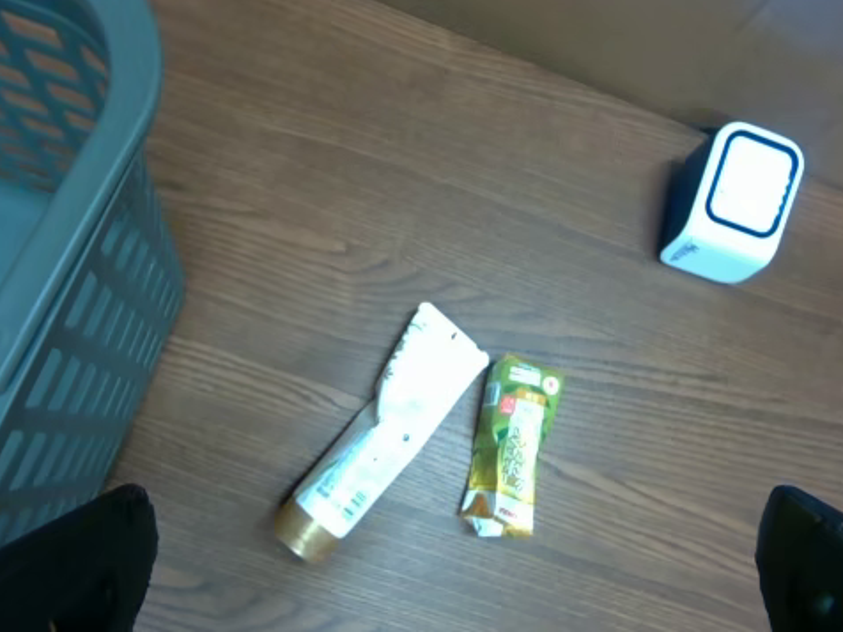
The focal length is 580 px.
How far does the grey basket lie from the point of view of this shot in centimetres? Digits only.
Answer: 19.5
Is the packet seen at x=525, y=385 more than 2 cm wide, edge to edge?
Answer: Yep
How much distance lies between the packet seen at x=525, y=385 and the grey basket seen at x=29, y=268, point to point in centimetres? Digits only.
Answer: 33.9
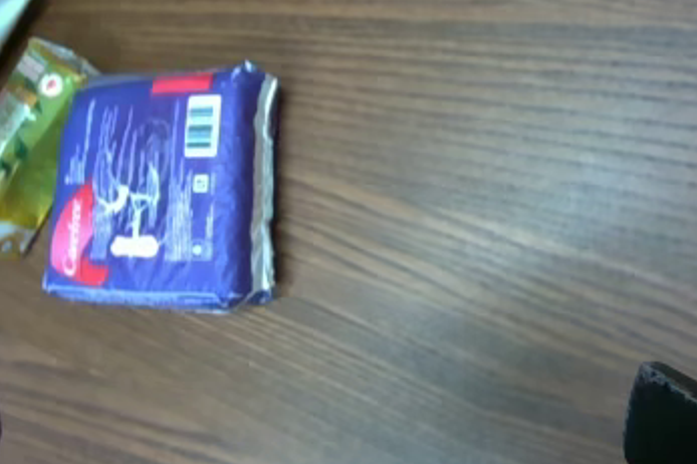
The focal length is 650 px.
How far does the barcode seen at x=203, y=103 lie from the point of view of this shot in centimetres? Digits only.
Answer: 34.4
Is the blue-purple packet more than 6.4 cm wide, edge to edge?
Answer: Yep
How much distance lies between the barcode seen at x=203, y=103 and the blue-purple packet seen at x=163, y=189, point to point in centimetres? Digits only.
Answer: 5.0
